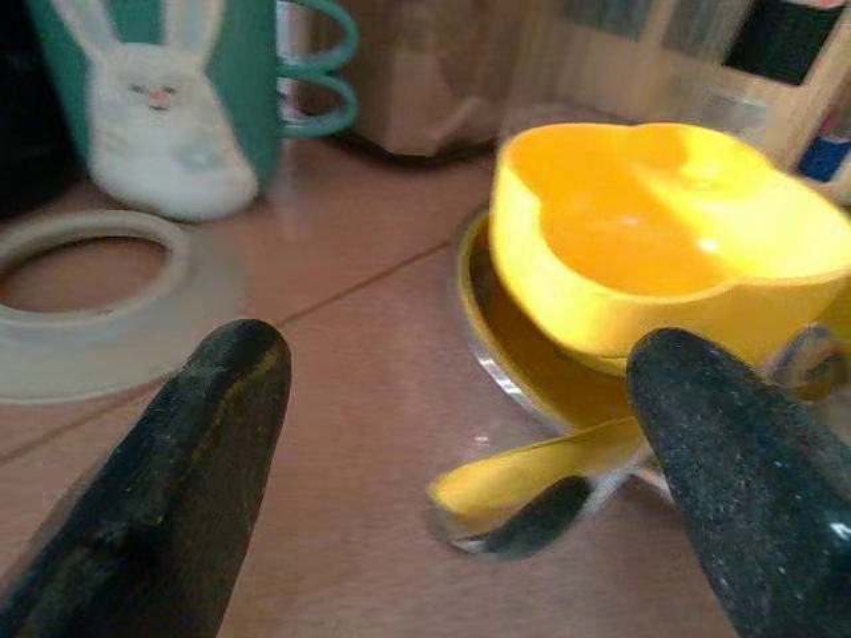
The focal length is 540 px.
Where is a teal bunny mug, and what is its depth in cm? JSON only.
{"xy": [166, 83], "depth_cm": 17.7}
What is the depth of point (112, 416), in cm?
14.9
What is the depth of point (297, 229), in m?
0.230
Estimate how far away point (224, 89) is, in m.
0.188
